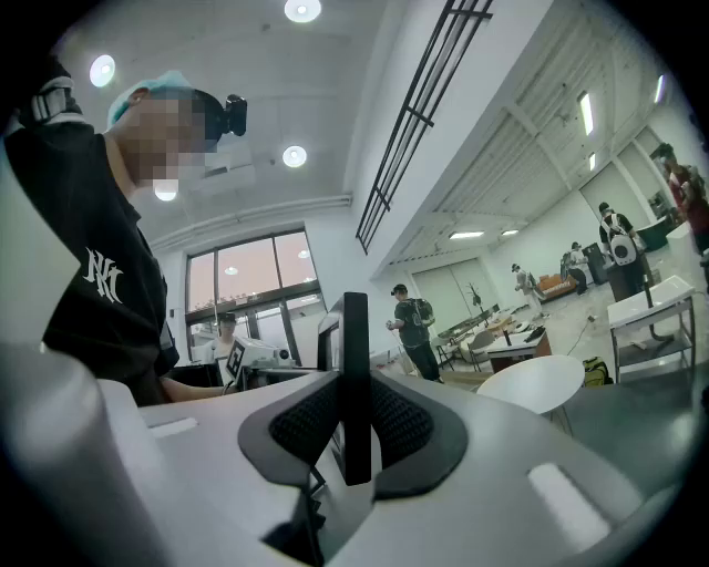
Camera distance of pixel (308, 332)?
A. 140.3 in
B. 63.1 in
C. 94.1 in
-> A.
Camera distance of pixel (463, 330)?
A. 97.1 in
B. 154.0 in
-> B.
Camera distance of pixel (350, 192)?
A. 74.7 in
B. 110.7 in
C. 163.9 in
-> C.
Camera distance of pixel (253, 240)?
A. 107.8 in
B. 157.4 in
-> B.
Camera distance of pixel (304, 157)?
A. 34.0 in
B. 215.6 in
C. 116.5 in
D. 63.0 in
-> C.
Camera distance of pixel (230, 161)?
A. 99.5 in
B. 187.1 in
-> A.
